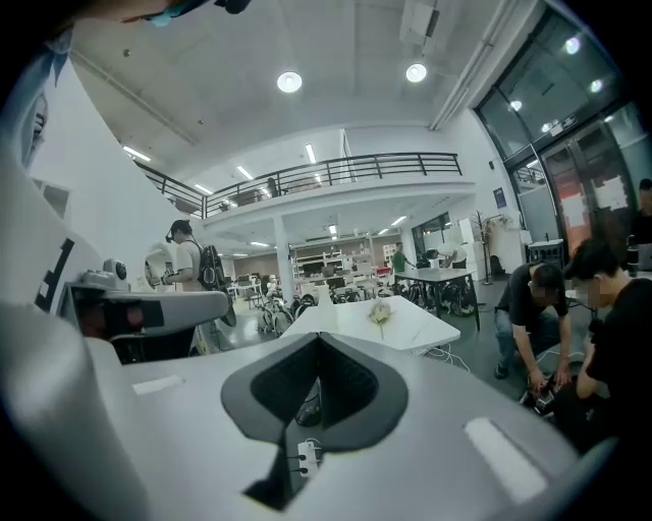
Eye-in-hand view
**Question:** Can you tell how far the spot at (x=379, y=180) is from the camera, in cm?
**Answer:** 315.2 cm or so.

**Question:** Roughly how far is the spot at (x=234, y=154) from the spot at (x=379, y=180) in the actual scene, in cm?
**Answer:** Roughly 424.9 cm in a straight line.

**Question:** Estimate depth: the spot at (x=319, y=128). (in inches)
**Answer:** It's roughly 138.5 in from the lens.

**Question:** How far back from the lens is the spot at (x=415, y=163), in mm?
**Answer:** About 3352 mm from the camera.

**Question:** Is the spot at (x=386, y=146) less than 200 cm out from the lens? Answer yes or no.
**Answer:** no

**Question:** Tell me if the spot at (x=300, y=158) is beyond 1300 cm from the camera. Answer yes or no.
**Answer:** no

